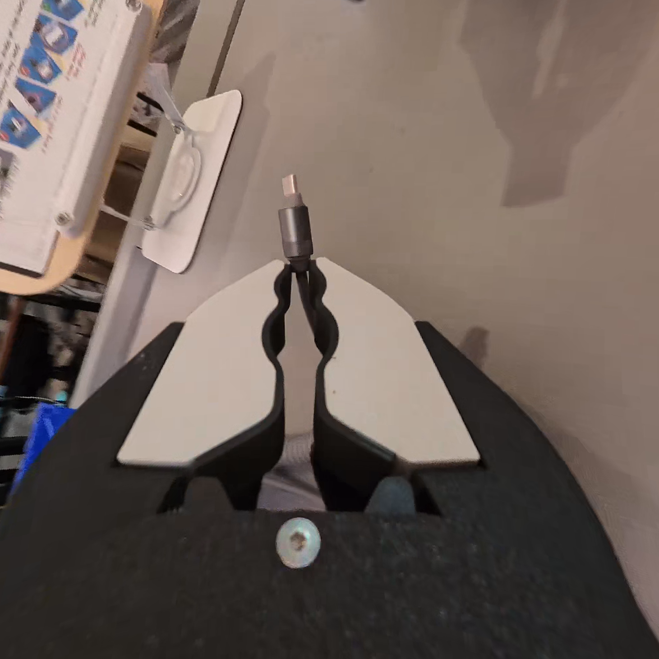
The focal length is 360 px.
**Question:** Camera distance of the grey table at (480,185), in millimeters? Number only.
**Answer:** 194

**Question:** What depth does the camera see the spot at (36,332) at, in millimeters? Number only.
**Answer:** 2090

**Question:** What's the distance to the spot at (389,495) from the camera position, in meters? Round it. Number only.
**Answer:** 0.06

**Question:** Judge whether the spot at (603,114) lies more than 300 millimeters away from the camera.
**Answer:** No.

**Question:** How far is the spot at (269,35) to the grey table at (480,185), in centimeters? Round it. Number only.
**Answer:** 34

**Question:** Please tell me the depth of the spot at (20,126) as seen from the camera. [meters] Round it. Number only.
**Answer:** 0.27

